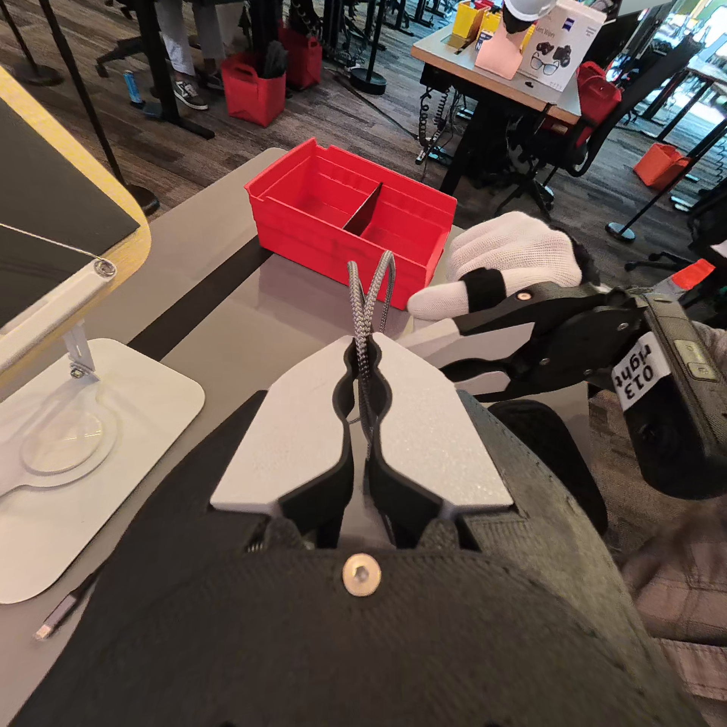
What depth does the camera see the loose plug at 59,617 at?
Around 0.241 meters.
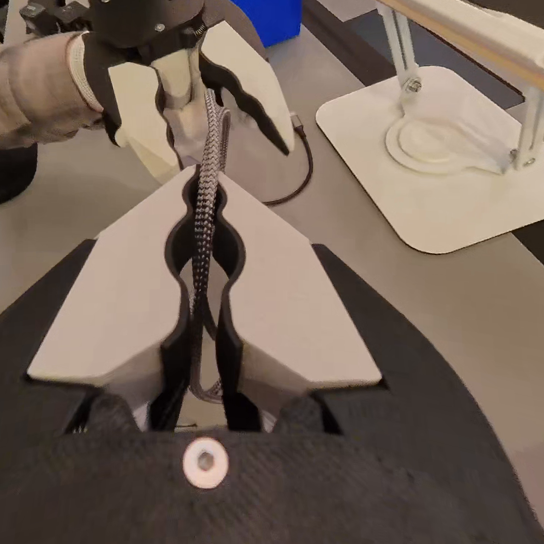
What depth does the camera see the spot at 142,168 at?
Around 0.436 meters.
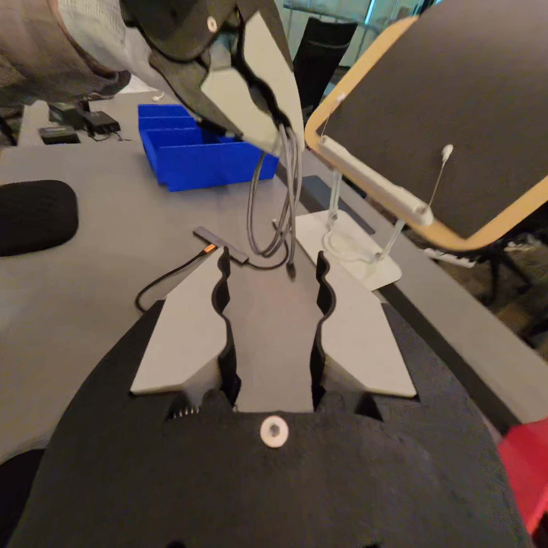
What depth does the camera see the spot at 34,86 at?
Around 0.222 meters.
